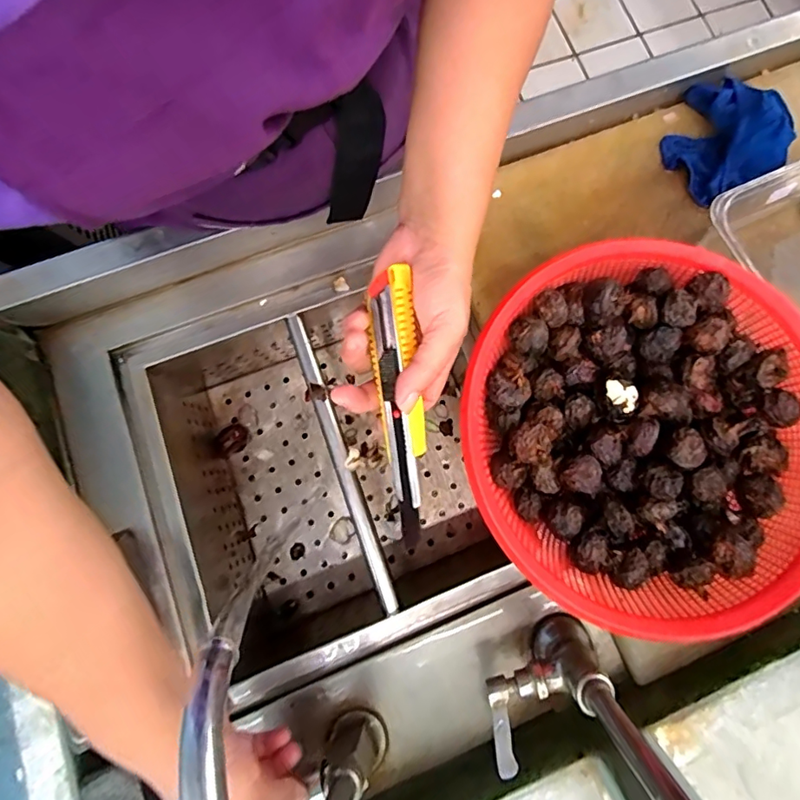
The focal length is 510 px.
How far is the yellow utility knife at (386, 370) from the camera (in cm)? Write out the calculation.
Edges: (386, 268), (410, 549)
True size across the line of sight ≈ 18.0 cm
Size in the image = √((410 − 386)² + (549 − 268)²) = 282 px
Depth = focal length × true size / size in the image = 510 × 18.0 / 282 = 32.6 cm
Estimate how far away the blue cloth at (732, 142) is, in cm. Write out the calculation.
Edges: (663, 167), (784, 100)
True size across the line of sight ≈ 14.4 cm
Size in the image = √((784 − 663)² + (167 − 100)²) = 138 px
Depth = focal length × true size / size in the image = 510 × 14.4 / 138 = 53.2 cm
